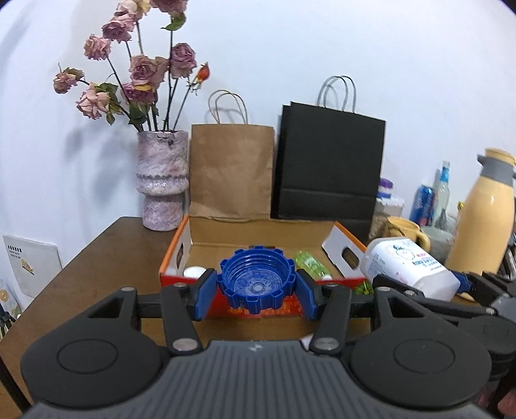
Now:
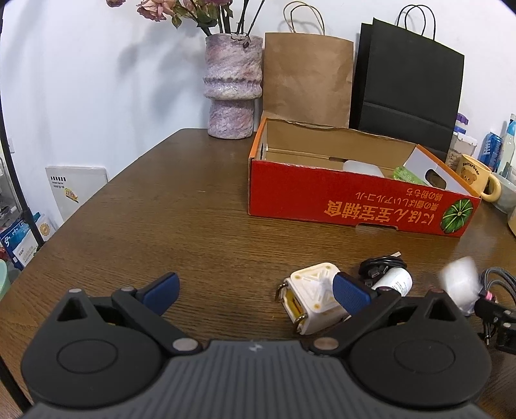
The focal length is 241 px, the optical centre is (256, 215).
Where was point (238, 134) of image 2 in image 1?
[168, 226]
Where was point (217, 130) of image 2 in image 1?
[150, 223]
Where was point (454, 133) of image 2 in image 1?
[377, 199]
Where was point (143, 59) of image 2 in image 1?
[86, 144]
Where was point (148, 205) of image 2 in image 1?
[89, 303]
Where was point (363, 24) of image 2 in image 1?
[284, 106]
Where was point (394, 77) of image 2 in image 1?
[311, 158]
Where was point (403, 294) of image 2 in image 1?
hidden
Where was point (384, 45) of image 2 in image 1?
[301, 128]
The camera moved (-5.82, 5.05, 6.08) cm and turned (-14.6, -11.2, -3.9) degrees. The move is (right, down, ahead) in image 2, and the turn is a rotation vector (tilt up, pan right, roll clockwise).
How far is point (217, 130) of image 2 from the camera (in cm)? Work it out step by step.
In image 1: (150, 223)
Lens distortion: too large to triangulate
Depth by eye ≈ 51.6 cm
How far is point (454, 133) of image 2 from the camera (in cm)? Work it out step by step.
In image 1: (377, 199)
Lens distortion: too large to triangulate
Depth by eye ≈ 41.2 cm
